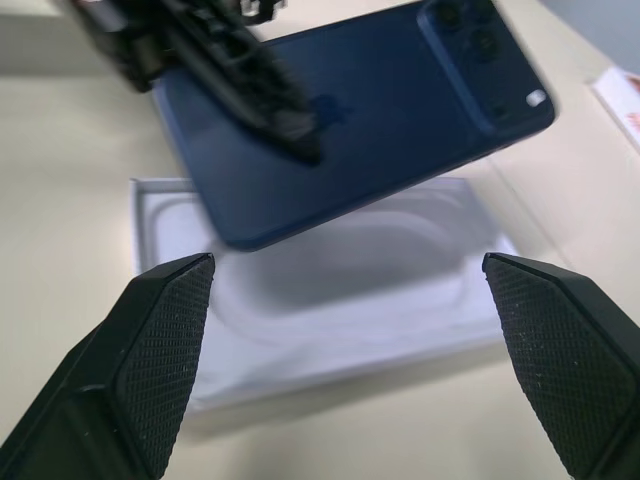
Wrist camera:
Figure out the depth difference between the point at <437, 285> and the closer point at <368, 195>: Approximately 64 mm.
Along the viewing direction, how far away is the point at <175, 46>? Estimated at 134 mm.
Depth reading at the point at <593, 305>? That's 68 mm.
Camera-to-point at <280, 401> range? The camera is 152 mm from the point at <280, 401>.
